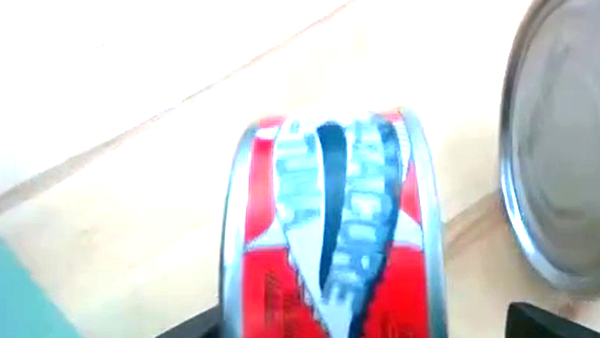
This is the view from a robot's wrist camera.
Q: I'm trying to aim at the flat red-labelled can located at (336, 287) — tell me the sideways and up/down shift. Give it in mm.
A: left: 9 millimetres, then up: 23 millimetres
